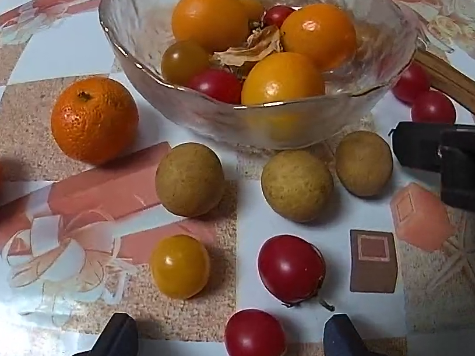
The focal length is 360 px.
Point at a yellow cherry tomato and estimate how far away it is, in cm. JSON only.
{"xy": [178, 263], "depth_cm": 11.4}
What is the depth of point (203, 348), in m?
0.121
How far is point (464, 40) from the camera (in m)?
0.186
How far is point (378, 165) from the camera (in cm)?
12.6
